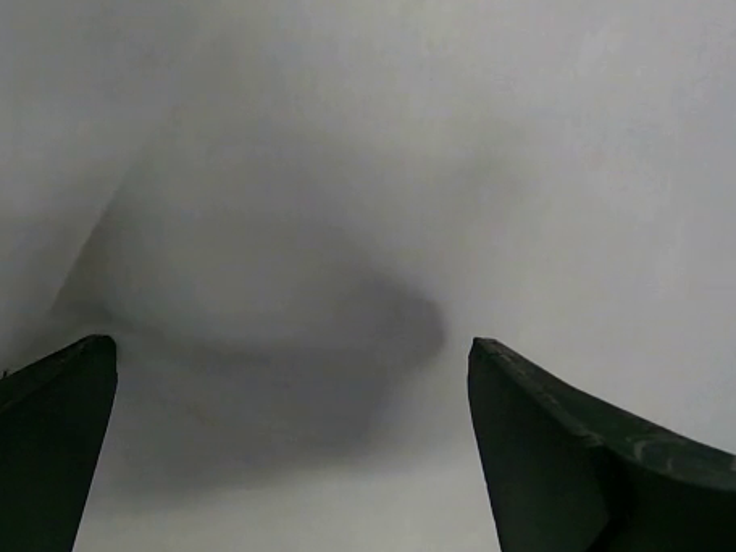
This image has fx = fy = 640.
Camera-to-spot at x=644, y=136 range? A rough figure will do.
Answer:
161mm
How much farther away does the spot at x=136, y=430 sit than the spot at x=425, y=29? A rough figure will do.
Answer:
22mm
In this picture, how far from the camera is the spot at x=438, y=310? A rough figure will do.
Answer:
166mm
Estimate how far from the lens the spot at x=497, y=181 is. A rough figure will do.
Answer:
155mm
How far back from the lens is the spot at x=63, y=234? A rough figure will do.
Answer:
129mm
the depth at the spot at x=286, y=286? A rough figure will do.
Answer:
150mm
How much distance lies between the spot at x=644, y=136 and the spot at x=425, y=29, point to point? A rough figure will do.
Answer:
65mm
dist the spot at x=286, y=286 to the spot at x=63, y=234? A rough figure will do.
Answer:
51mm
